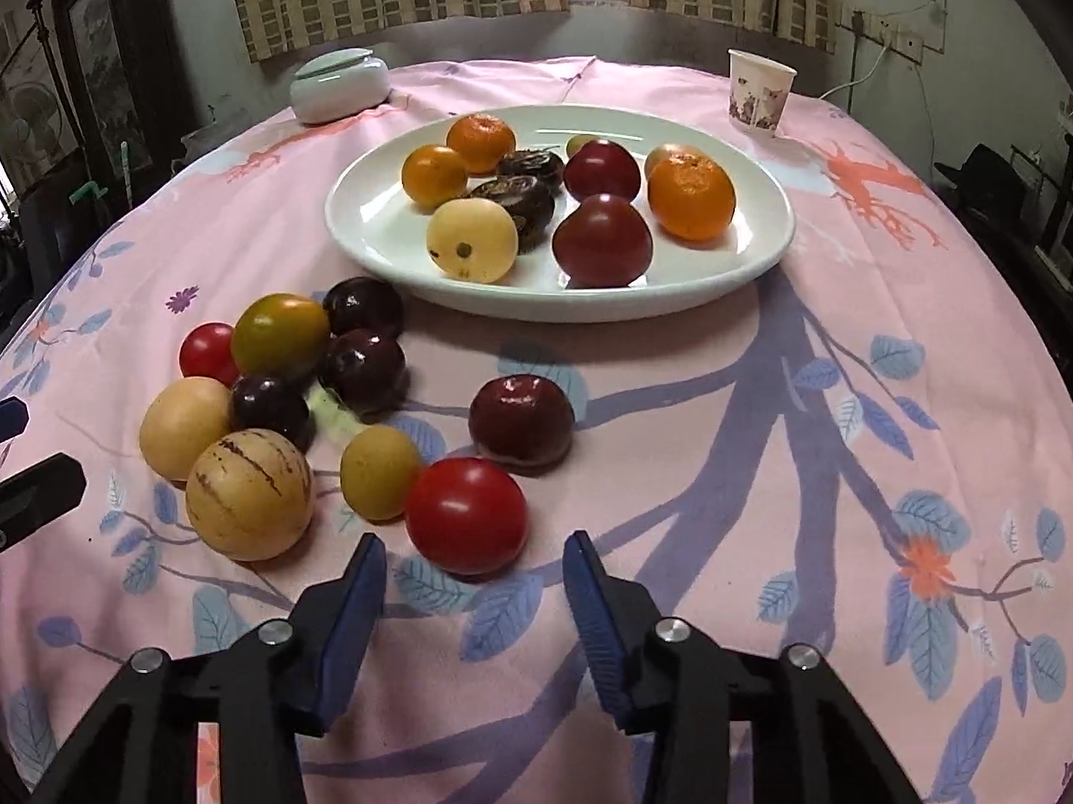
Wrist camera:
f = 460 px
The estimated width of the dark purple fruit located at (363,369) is 3.1 cm.
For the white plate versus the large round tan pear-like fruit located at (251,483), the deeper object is the white plate.
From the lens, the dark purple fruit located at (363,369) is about 15.5 cm away.
